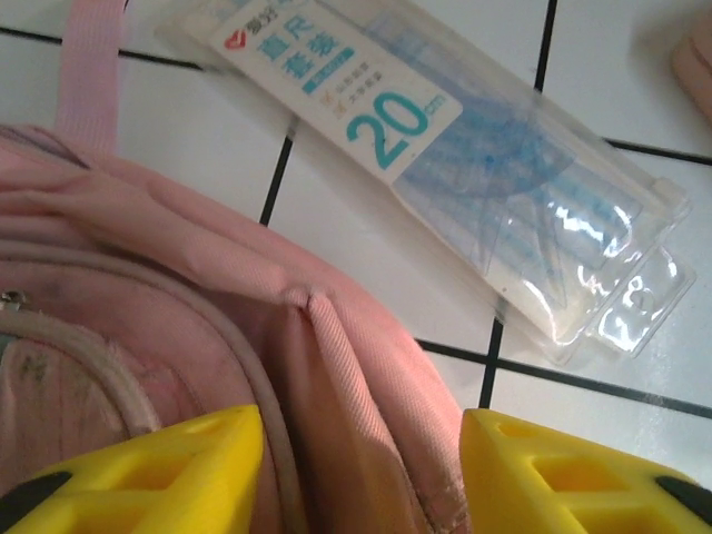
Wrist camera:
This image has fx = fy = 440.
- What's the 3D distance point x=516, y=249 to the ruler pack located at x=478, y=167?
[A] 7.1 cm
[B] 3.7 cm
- [B] 3.7 cm
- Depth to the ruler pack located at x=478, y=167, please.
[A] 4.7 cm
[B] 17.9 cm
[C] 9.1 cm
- [B] 17.9 cm
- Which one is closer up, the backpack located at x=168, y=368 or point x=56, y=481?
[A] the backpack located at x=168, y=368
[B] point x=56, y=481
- [B] point x=56, y=481
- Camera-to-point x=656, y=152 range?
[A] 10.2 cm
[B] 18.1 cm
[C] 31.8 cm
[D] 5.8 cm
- [B] 18.1 cm
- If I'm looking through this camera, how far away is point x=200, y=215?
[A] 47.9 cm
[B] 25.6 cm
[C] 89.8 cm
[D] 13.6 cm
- [D] 13.6 cm
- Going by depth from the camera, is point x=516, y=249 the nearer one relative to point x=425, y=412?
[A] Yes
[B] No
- [B] No
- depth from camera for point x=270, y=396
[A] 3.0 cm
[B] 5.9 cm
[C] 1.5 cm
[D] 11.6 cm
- [D] 11.6 cm
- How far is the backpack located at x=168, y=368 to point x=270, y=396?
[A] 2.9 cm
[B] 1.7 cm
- [A] 2.9 cm
